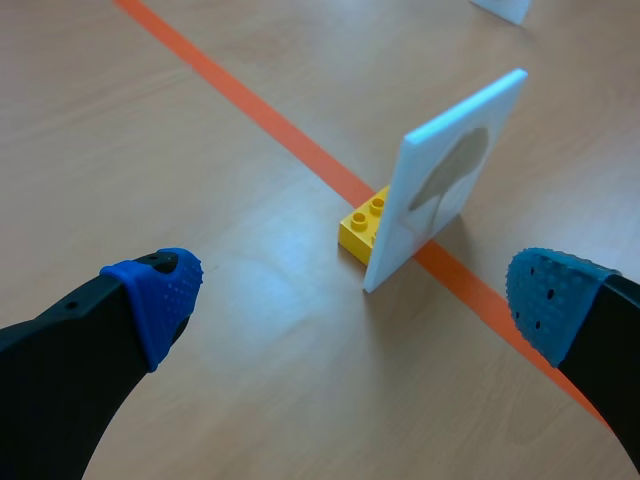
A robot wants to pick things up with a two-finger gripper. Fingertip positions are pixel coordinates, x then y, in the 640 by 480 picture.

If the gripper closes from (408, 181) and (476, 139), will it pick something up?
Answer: No

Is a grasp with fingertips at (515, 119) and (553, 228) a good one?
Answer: No

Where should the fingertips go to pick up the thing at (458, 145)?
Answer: [[439, 111], [457, 220]]

